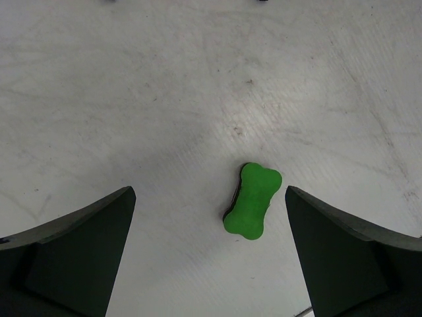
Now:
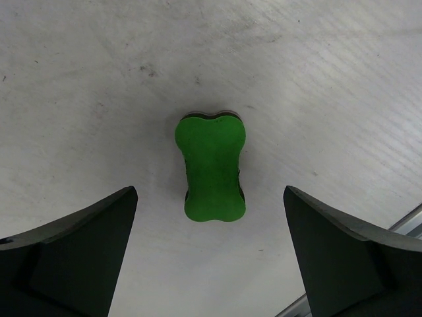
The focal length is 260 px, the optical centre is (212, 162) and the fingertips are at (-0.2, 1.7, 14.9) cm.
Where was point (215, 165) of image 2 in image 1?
[257, 196]
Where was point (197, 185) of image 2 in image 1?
[241, 205]
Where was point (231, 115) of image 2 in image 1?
[276, 171]
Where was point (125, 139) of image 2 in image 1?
[203, 162]
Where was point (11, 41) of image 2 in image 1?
[173, 85]
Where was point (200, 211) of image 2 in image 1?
[233, 224]
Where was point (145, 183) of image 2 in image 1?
[197, 196]
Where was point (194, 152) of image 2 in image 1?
[248, 183]
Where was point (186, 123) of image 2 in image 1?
[252, 165]
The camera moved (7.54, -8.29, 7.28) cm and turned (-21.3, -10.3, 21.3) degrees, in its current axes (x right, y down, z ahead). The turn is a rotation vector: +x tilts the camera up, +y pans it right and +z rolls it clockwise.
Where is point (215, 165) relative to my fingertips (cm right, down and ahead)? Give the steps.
In image 1: (257, 196)
Lens distortion: small
Corrected for the turn = (257, 196) rotated by (21.3, 10.3, -21.3) degrees = (301, 69)
Disparity in y = 69 - 165 = -96 px
Pixels from centre = 69 - 162 = -93 px
Depth = (focal length * move down - pixels from centre * move ahead) / disparity = (260 * (-8.29) - (-93) * 7.28) / (-96) = (-2155.4 - (-677.04)) / (-96) = -1478.36 / (-96) = 15.4 cm
Right of the camera = (x - centre x) * depth / focal length = (215 - 212) * 15.4 / 260 = 0.2 cm
Down from the camera = (y - centre y) * depth / focal length = (165 - 162) * 15.4 / 260 = 0.2 cm
From the fingertips = (right, down, depth) - fingertips = (0.2, 0.2, 15.4) - (-0.2, 1.7, 14.9) = (0.4, -1.5, 0.5) cm
Would the fingertips close on that exact spot? maybe
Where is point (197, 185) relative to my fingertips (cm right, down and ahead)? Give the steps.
In image 1: (241, 205)
Lens distortion: small
Corrected for the turn = (241, 205) rotated by (21.3, 10.3, -21.3) degrees = (286, 85)
Disparity in y = 85 - 185 = -100 px
Pixels from centre = 85 - 162 = -77 px
Depth = (focal length * move down - pixels from centre * move ahead) / disparity = (260 * (-8.29) - (-77) * 7.28) / (-100) = (-2155.4 - (-560.56)) / (-100) = -1594.84 / (-100) = 15.9 cm
Right of the camera = (x - centre x) * depth / focal length = (197 - 212) * 15.9 / 260 = -0.9 cm
Down from the camera = (y - centre y) * depth / focal length = (185 - 162) * 15.9 / 260 = 1.4 cm
From the fingertips = (right, down, depth) - fingertips = (-0.9, 1.4, 15.9) - (-0.2, 1.7, 14.9) = (-0.7, -0.3, 1.0) cm
Would the fingertips close on that exact spot? maybe
